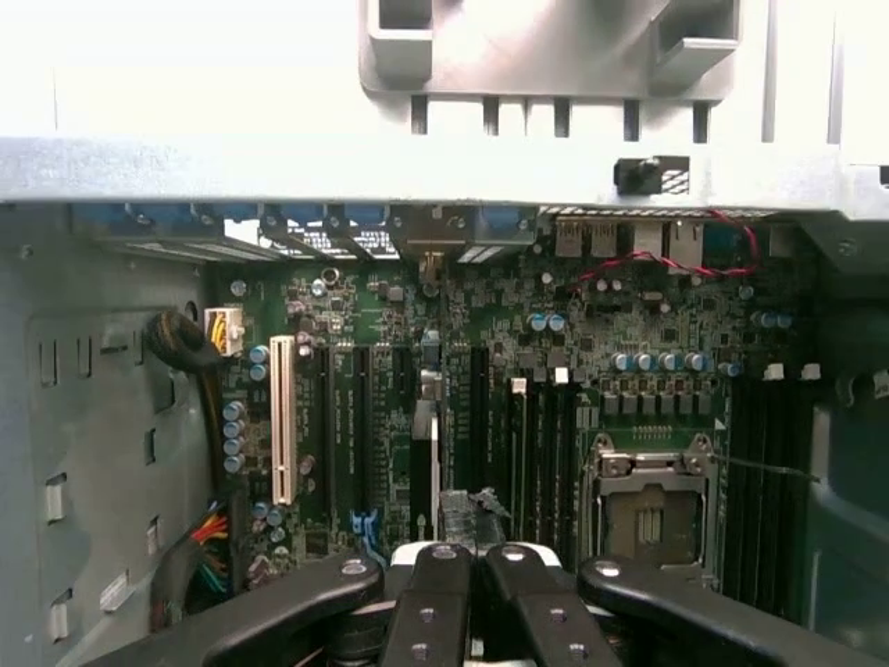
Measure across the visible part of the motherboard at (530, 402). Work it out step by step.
Actual size ≈ 27.4 cm
Endpoints: (224, 402), (731, 402)
Apparent size = 731 - 224 = 507 px
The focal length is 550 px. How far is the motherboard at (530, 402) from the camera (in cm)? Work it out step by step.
Depth = focal length · actual size / apparent size = 550 · 27.4 / 507 = 29.7 cm
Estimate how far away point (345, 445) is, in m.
0.292
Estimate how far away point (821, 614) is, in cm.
29.8
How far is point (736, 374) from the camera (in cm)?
29.0
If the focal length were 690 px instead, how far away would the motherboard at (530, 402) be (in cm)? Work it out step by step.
Depth = focal length · actual size / apparent size = 690 · 27.4 / 507 = 37.3 cm
